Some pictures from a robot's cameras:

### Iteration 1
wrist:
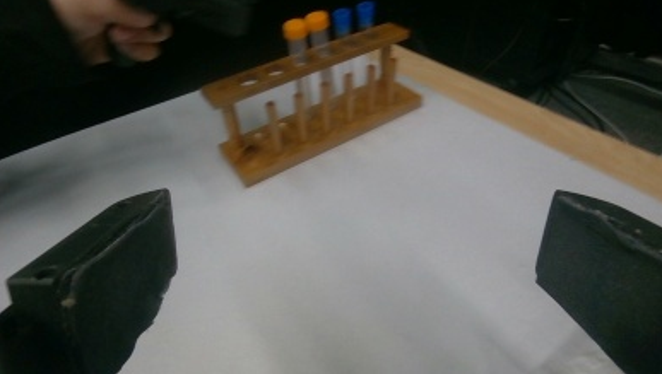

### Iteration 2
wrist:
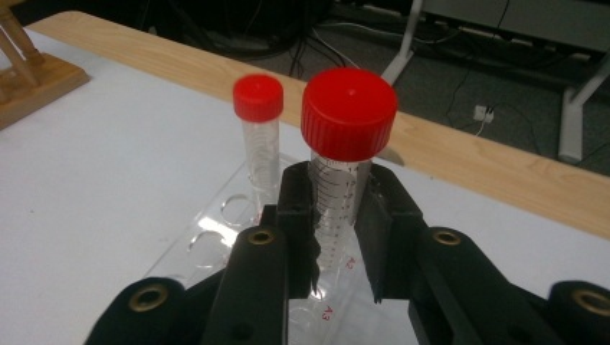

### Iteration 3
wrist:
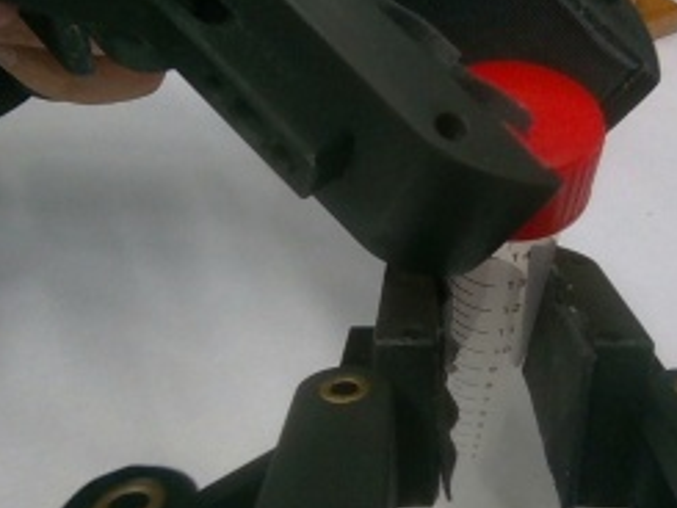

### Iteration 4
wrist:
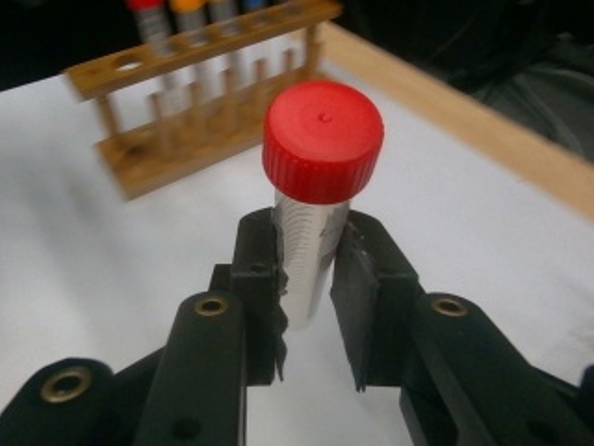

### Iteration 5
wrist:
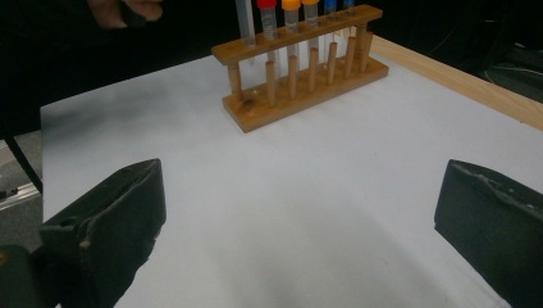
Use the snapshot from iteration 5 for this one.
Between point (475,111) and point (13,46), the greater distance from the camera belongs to point (475,111).
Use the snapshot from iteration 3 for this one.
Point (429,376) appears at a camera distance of 75 millimeters.
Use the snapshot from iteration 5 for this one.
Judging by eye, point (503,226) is 66 millimeters from the camera.
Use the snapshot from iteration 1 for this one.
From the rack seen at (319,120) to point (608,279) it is 365 millimeters.
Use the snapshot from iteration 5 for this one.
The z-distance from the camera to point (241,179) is 290 millimeters.
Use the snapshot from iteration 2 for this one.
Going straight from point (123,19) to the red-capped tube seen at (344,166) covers 1544 millimeters.
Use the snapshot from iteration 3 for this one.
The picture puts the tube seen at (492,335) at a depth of 91 millimeters.
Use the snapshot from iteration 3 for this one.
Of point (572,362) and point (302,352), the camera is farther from point (302,352).
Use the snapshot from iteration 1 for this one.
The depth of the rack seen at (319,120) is 418 millimeters.
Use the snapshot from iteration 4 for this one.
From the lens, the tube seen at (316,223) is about 82 millimeters away.
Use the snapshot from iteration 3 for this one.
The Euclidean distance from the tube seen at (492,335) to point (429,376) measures 21 millimeters.
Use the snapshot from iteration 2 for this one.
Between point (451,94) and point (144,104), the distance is 1334 millimeters.
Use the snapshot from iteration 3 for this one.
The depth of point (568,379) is 77 millimeters.
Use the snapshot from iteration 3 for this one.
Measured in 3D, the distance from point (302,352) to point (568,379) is 168 millimeters.
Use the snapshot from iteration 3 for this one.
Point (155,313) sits 257 millimeters from the camera.
